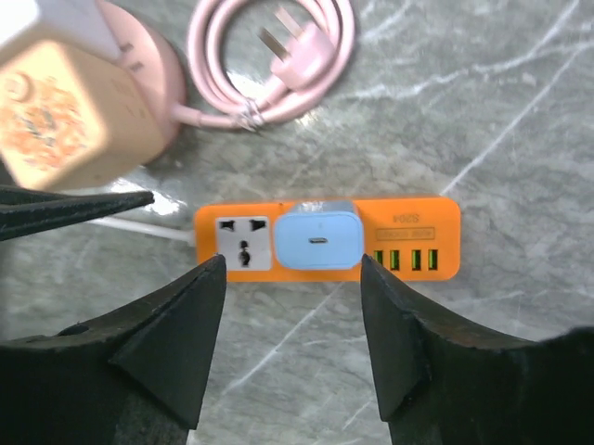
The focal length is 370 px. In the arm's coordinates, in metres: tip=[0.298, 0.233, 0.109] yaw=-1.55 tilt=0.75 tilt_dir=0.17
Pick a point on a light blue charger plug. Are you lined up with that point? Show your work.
Light blue charger plug: at (318, 236)
Spot straight below the gripper: (301, 250)
Error right in the picture ≈ 0.009 m
Error up in the picture ≈ 0.007 m
Picture right, in the arm's axes = (cos(yaw), sin(yaw)) = (cos(-1.55), sin(-1.55)) = (0.021, -1.000)
Picture up, in the arm's axes = (-sin(yaw), cos(yaw)) = (1.000, 0.021)
Move = error right × picture right + error up × picture up = 0.009 × (0.021, -1.000) + 0.007 × (1.000, 0.021) = (0.007, -0.009) m
New position = tip + move = (0.298, 0.233) + (0.007, -0.009) = (0.305, 0.224) m
Length of the move = √(0.007² + (-0.009)²) = 0.011 m
Lined up (within 0.02 m)? 0.011 < 0.02, so yes
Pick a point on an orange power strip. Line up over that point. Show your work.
Orange power strip: at (411, 231)
Spot straight below the gripper: (301, 250)
Error right in the picture ≈ 0.058 m
Error up in the picture ≈ 0.004 m
Picture right, in the arm's axes = (cos(yaw), sin(yaw)) = (cos(-1.55), sin(-1.55)) = (0.021, -1.000)
Picture up, in the arm's axes = (-sin(yaw), cos(yaw)) = (1.000, 0.021)
Move = error right × picture right + error up × picture up = 0.058 × (0.021, -1.000) + 0.004 × (1.000, 0.021) = (0.005, -0.058) m
New position = tip + move = (0.298, 0.233) + (0.005, -0.058) = (0.303, 0.175) m
Length of the move = √(0.005² + (-0.058)²) = 0.058 m
Lined up before the move (within 0.02 m)? 0.058 ≥ 0.02, so no
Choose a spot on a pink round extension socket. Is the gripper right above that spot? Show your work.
Pink round extension socket: at (149, 57)
Spot straight below the gripper: (301, 250)
Error right in the picture ≈ -0.098 m
Error up in the picture ≈ 0.105 m
Picture right, in the arm's axes = (cos(yaw), sin(yaw)) = (cos(-1.55), sin(-1.55)) = (0.021, -1.000)
Picture up, in the arm's axes = (-sin(yaw), cos(yaw)) = (1.000, 0.021)
Move = error right × picture right + error up × picture up = -0.098 × (0.021, -1.000) + 0.105 × (1.000, 0.021) = (0.103, 0.100) m
New position = tip + move = (0.298, 0.233) + (0.103, 0.100) = (0.401, 0.333) m
Length of the move = √(0.103² + 0.100²) = 0.144 m
Lined up (within 0.02 m)? 0.144 ≥ 0.02, so no
